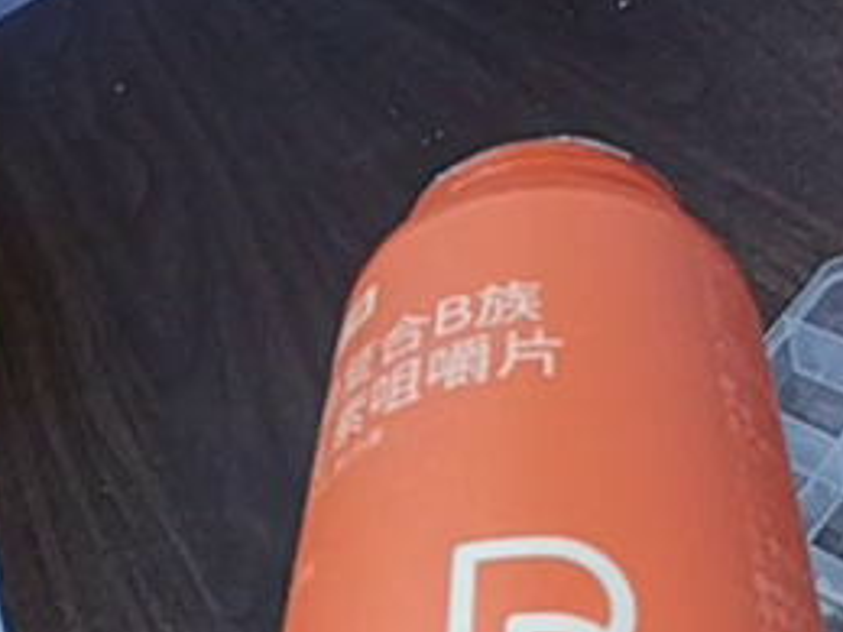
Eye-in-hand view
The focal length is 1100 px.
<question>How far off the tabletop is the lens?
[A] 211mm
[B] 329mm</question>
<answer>[A]</answer>
